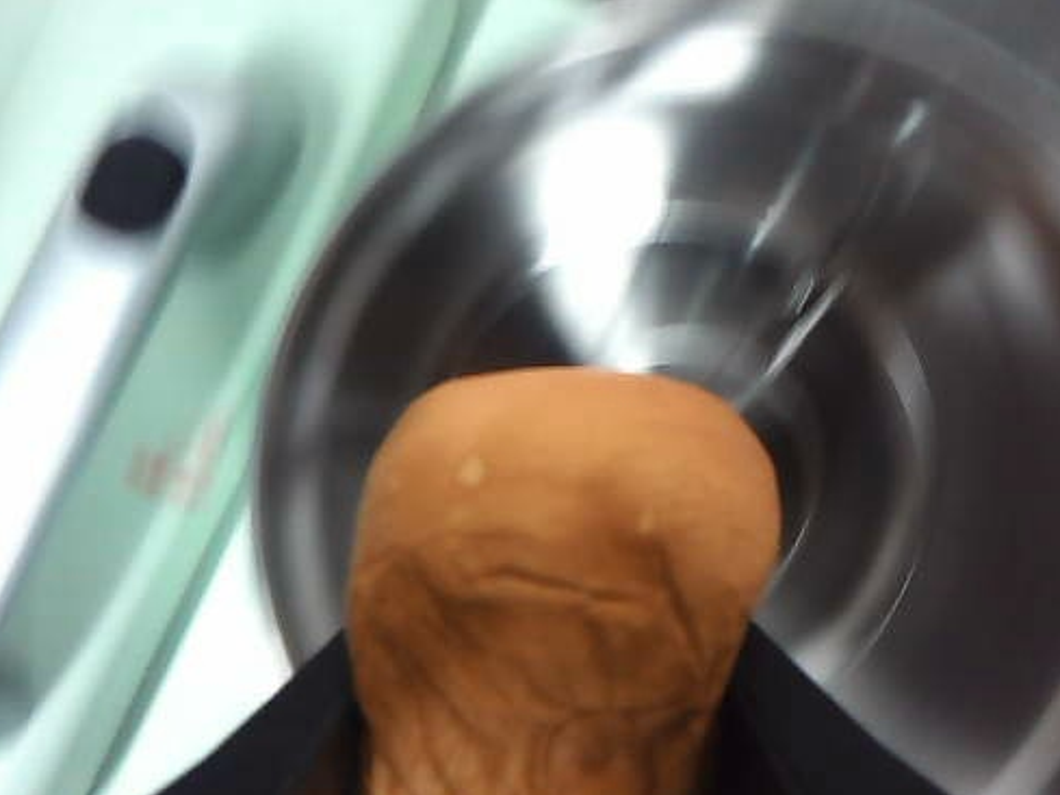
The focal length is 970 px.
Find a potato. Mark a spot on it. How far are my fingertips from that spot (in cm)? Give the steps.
Where the fingertips would meet: pixel (538, 638), depth ~ 12.3 cm
Potato: pixel (558, 581), depth ~ 8.8 cm
Ahead = object depth - fingertip depth = 8.8 - 12.3 = -3.5 cm
Right of the fingertips ~ 0.1 cm
Down from the fingertips ~ -1.4 cm
Straight-line distance = sqrt(ahead**2 + right**2 + down**2) = sqrt((-3.5)**2 + 0.1**2 + (-1.4)**2) = 3.8 cm
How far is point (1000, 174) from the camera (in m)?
0.16
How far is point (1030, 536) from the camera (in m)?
0.17
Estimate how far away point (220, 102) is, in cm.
17.6
